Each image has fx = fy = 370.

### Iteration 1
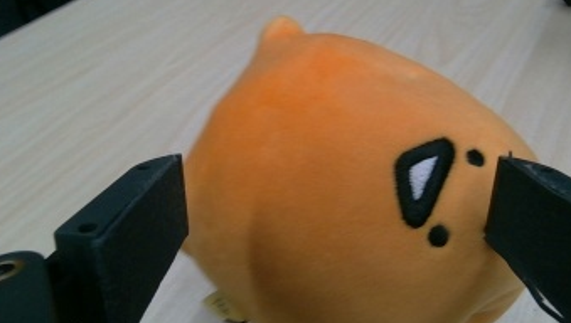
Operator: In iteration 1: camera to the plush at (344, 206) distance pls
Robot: 9.4 centimeters.

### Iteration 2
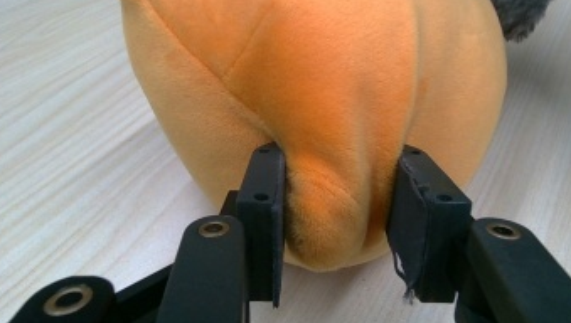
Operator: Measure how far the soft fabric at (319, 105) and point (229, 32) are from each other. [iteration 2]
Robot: 3.7 centimeters.

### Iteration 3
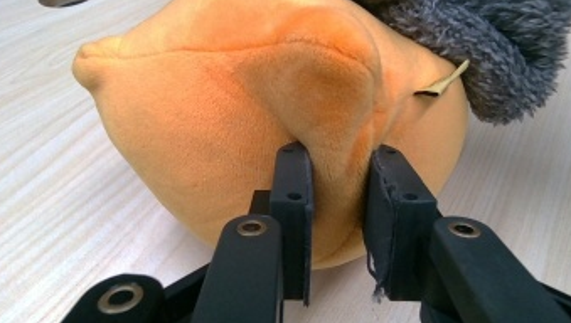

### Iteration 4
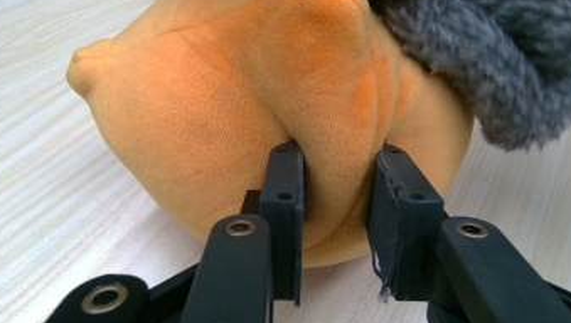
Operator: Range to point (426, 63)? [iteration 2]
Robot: 10.5 centimeters.
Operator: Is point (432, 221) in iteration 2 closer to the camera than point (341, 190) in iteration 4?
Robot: Yes.
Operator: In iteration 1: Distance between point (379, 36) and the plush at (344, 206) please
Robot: 25.8 centimeters.
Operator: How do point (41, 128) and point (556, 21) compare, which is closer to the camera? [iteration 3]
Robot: Point (556, 21).
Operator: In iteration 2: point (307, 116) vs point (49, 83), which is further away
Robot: Point (49, 83).
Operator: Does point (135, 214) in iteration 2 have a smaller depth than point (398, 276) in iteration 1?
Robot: No.
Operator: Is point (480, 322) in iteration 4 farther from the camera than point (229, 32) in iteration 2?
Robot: No.
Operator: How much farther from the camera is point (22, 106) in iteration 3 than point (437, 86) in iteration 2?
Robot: 13.6 centimeters.
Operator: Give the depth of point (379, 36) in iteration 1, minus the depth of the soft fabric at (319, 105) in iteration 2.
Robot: 23.0 centimeters.
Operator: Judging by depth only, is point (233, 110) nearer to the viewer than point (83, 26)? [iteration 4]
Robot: Yes.
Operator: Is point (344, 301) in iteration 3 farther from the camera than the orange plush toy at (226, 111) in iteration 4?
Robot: Yes.
